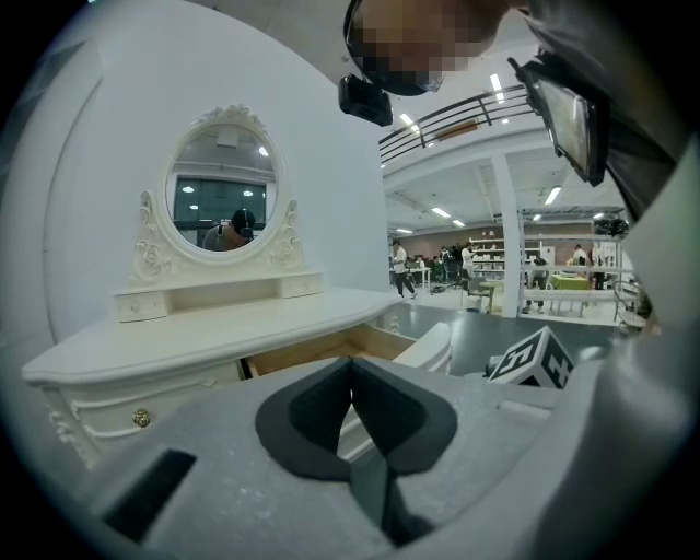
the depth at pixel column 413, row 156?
273.5cm
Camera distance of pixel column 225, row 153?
48.9cm
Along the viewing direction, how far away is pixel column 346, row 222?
91.6cm
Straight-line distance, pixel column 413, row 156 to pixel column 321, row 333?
373.3cm
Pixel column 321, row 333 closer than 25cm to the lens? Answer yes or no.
no
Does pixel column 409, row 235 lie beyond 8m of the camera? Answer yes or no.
no
